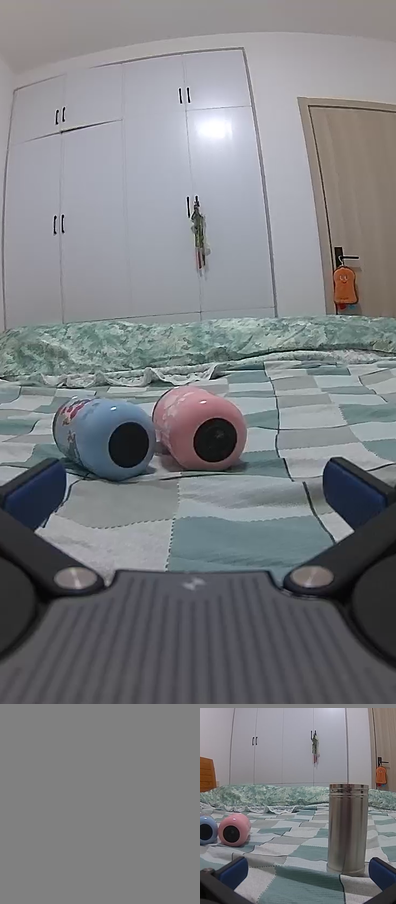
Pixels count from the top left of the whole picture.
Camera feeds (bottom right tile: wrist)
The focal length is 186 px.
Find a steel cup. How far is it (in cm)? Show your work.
Location: (347, 828)
Edge pixels: (328, 829), (367, 830)
Span in pixels = √((367 - 328)² + (830 - 829)²) = 39 px
True span ≈ 5.9 cm
Depth = focal length · true span / span in pixels = 186 · 5.9 / 39 = 28.1 cm
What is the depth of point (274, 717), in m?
2.354
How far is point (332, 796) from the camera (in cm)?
27.3
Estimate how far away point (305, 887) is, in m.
0.232
